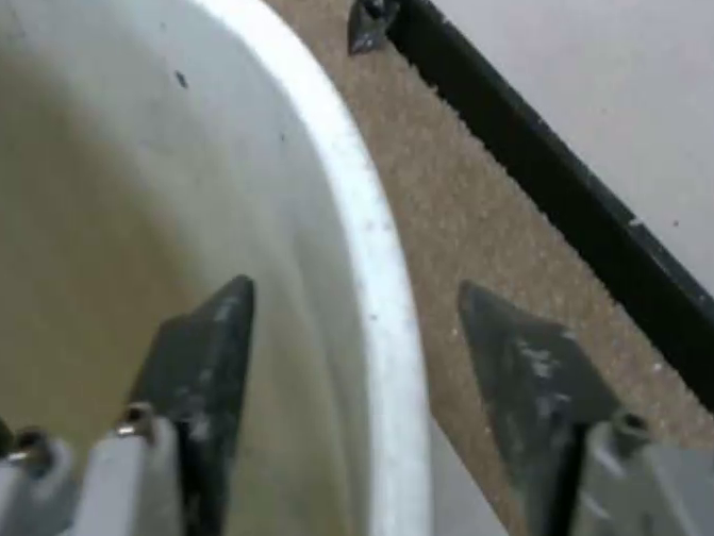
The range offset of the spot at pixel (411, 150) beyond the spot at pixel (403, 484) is 35.8cm.
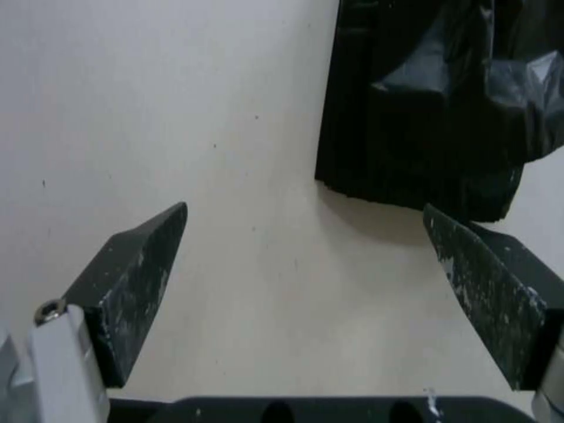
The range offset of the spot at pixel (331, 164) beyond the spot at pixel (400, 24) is 6.4cm.
